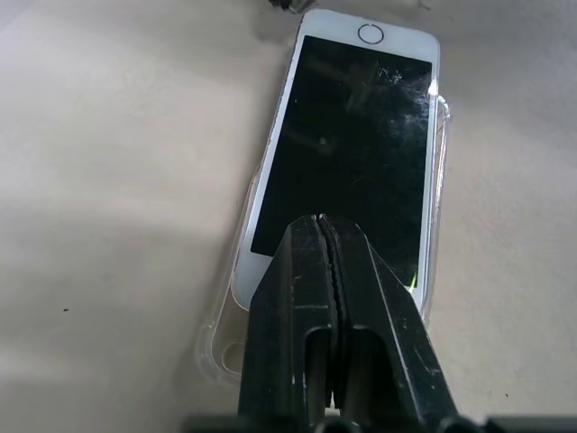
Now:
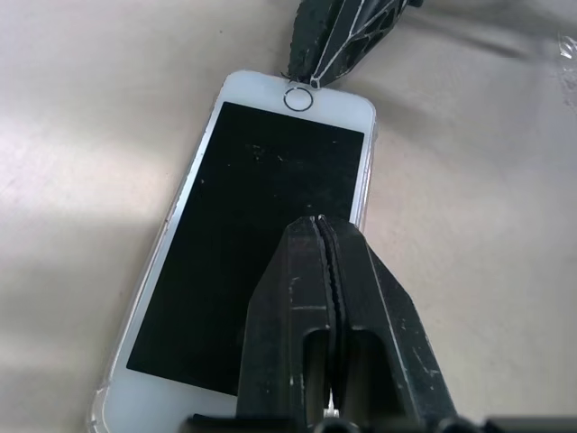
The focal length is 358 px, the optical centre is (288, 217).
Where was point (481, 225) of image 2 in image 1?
[561, 196]
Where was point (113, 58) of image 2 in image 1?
[218, 16]
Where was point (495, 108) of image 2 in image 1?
[572, 95]
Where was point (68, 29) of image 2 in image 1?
out of view
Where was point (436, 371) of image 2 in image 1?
on the gripper
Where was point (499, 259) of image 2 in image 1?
out of view
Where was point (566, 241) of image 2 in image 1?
out of view
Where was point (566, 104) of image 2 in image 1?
out of view
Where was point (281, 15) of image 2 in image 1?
out of view
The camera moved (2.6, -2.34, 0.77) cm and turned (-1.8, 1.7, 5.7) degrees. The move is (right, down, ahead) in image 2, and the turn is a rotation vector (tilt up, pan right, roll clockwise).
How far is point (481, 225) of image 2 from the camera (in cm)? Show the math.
Match in image 1: (561, 196)
Lens distortion: small
With the camera's turn undone = (561, 196) rotated by (1.8, -1.7, -5.7) degrees = (542, 159)
Disparity in y = 159 - 225 = -66 px
Pixels from centre = 159 - 217 = -58 px
Depth = (focal length · move down - pixels from centre · move ahead) / disparity = (358 · (-2.34) - (-58) · 0.77) / (-66) = (-837.72 - (-44.66)) / (-66) = -793.06 / (-66) = 12.0 cm
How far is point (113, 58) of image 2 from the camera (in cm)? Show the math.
Match in image 1: (218, 16)
Lens distortion: small
With the camera's turn undone = (218, 16) rotated by (1.8, -1.7, -5.7) degrees = (185, 8)
Disparity in x = 185 - 113 = 72 px
Pixels from centre = 185 - 288 = -103 px
Depth = (focal length · move right - pixels from centre · move ahead) / disparity = (358 · 2.6 - (-103) · 0.77) / 72 = (930.8 - (-79.31)) / 72 = 1010.11 / 72 = 14.0 cm
